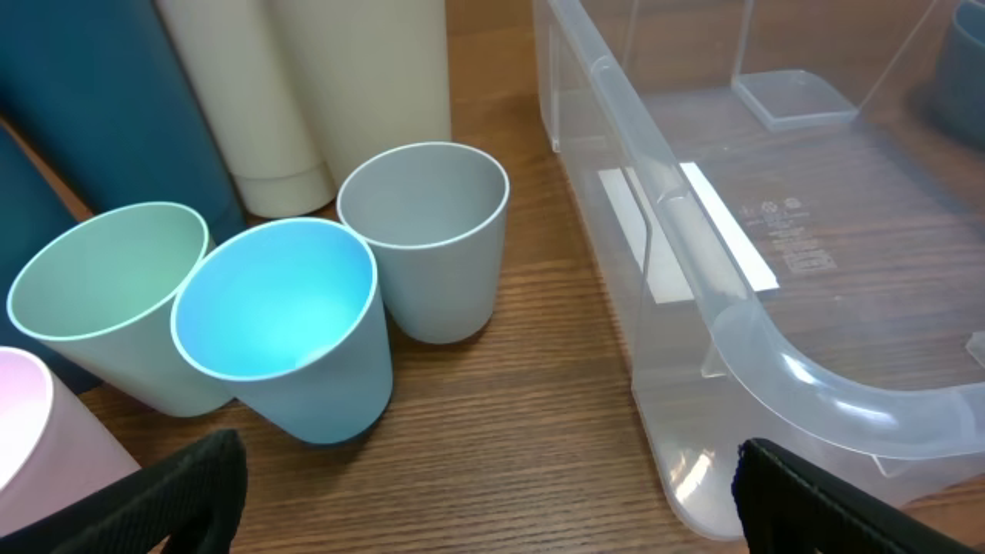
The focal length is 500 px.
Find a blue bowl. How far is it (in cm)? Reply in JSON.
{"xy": [279, 325], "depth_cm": 23.1}
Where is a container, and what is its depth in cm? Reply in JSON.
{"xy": [777, 190], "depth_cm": 33.5}
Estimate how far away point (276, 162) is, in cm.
30.1
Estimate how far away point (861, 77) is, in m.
0.38
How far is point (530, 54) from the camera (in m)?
0.50
